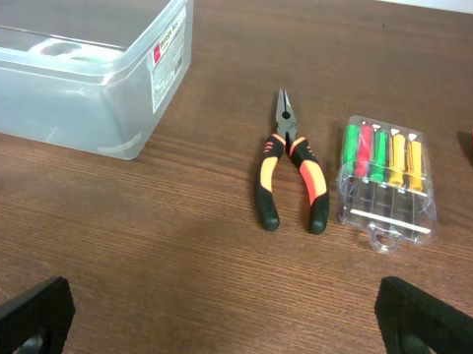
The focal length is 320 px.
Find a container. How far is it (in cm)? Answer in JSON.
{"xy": [386, 206], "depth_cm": 24.1}
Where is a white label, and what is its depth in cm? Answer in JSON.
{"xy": [168, 50], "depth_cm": 26.4}
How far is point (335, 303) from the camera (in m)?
0.207
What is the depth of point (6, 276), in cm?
20.8
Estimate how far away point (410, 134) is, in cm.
28.7
